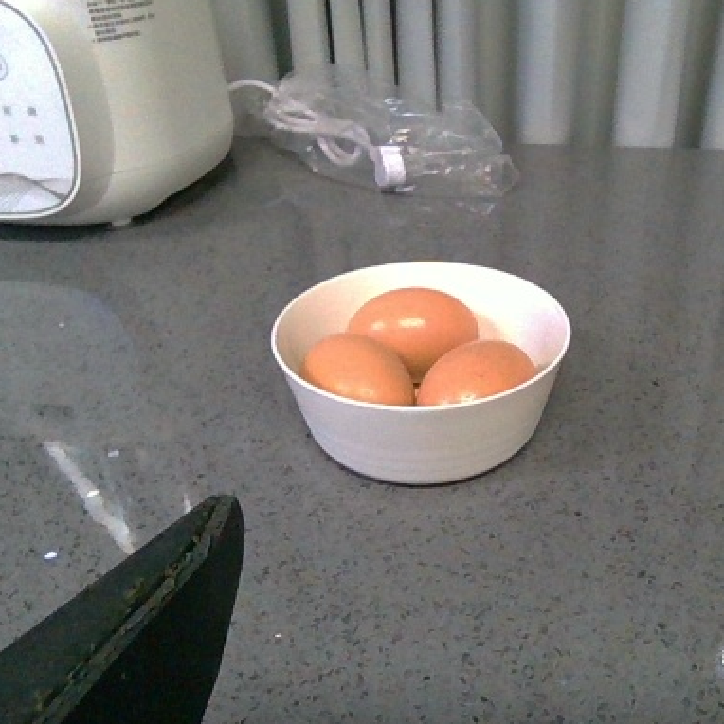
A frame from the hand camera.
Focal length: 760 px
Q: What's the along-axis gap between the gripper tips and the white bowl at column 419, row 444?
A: 141 millimeters.
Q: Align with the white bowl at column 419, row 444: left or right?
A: Left.
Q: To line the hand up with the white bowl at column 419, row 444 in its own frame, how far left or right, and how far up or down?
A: Left by 28 millimeters, down by 93 millimeters.
